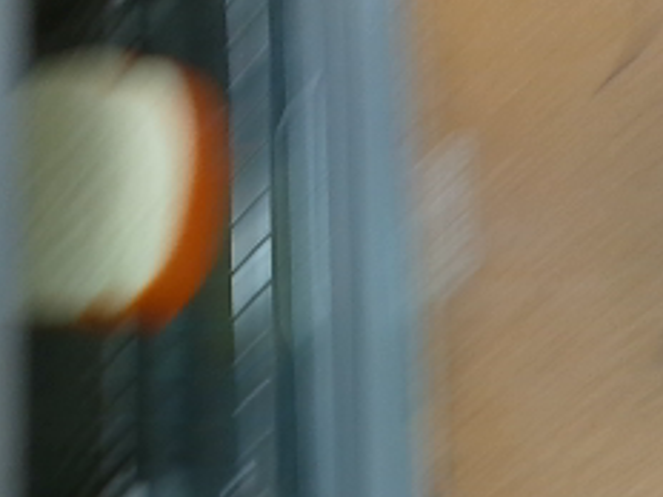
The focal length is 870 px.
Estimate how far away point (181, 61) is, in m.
0.33
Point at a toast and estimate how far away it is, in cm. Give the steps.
Location: (112, 184)
Opposite edges: (124, 52), (124, 324)
Apparent size = 324 - 52 = 272 px
Actual size: about 10.3 cm
Depth = focal length * actual size / apparent size = 870 * 10.3 / 272 = 32.9 cm
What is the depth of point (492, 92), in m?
0.41
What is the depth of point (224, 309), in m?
0.33
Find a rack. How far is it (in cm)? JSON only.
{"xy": [241, 284], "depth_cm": 32.3}
